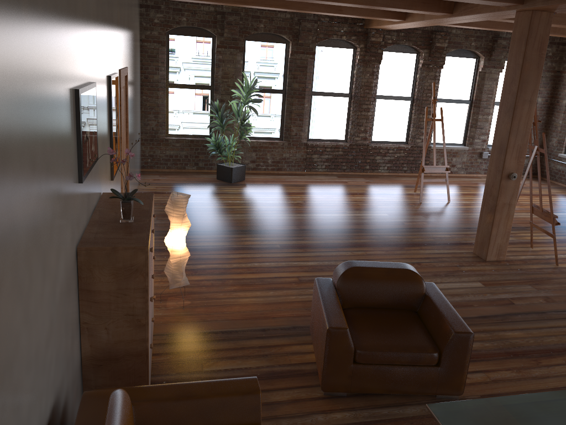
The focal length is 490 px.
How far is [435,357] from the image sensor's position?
11.5 ft

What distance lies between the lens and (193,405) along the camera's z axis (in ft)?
8.58

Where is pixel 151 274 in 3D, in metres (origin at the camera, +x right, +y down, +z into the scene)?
(-0.93, 0.60, 3.47)

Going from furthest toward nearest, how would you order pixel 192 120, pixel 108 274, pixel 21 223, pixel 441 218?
1. pixel 192 120
2. pixel 441 218
3. pixel 108 274
4. pixel 21 223

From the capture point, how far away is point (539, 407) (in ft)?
8.99

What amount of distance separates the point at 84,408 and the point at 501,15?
6.36 m

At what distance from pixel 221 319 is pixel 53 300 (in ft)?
7.82

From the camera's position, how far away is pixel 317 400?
3509mm

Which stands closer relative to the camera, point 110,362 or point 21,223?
point 21,223

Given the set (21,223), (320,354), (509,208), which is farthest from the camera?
(509,208)

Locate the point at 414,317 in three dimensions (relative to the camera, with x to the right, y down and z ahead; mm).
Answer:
(1064, 1028, 3951)

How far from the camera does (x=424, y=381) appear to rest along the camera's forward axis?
355cm

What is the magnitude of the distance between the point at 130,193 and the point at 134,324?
87 cm

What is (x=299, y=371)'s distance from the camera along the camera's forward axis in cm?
383

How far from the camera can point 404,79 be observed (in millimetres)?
10778

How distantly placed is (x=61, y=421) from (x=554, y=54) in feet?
39.8

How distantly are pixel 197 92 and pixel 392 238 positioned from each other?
5.11 meters

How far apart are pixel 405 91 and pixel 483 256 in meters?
5.40

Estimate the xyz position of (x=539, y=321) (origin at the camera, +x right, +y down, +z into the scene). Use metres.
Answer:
(2.55, 1.31, 4.87)

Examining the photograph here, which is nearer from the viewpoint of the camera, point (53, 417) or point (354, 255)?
point (53, 417)

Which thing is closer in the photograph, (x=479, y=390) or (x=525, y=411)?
(x=525, y=411)

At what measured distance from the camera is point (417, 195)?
9.43 metres

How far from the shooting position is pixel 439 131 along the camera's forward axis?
11263 mm
